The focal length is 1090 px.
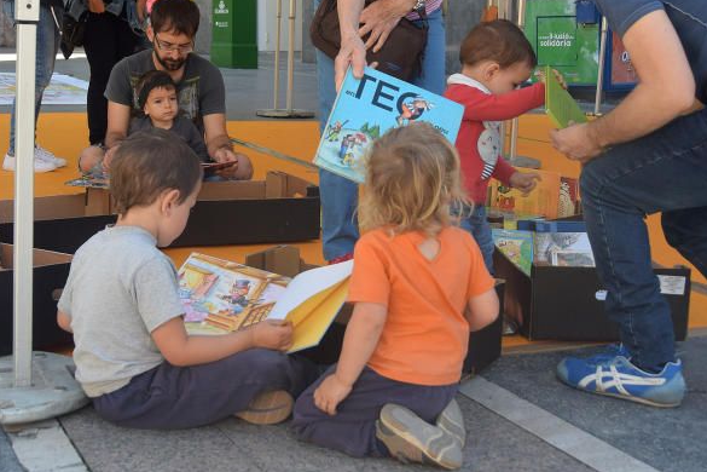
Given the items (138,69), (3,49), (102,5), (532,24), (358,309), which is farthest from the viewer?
(3,49)

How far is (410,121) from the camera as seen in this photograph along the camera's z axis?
309cm

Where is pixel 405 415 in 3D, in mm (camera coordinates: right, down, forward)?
(129, 441, 2698)

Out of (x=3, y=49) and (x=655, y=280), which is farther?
(x=3, y=49)

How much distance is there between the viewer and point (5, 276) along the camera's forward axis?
331 cm

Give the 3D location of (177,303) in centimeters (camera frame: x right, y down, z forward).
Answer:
(-44, 17, 278)

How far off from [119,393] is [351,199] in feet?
4.49

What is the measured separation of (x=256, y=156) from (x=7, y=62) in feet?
38.6

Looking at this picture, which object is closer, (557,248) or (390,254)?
(390,254)

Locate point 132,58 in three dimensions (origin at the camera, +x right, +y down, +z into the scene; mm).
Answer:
(-1108, -891, 5550)

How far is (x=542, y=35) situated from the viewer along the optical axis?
13.1m

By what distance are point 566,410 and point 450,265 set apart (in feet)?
2.24

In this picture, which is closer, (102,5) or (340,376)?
(340,376)

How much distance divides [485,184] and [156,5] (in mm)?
2258

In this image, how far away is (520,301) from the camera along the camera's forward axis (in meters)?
3.78

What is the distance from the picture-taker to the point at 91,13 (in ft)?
22.9

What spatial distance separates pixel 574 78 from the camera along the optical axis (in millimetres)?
12779

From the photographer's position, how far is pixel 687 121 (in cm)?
284

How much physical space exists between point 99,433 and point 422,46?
5.76 feet

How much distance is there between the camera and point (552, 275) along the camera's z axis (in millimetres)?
3656

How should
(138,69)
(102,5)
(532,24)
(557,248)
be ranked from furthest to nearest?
1. (532,24)
2. (102,5)
3. (138,69)
4. (557,248)

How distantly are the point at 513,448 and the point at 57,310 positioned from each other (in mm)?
1401

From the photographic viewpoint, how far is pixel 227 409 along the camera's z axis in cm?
293
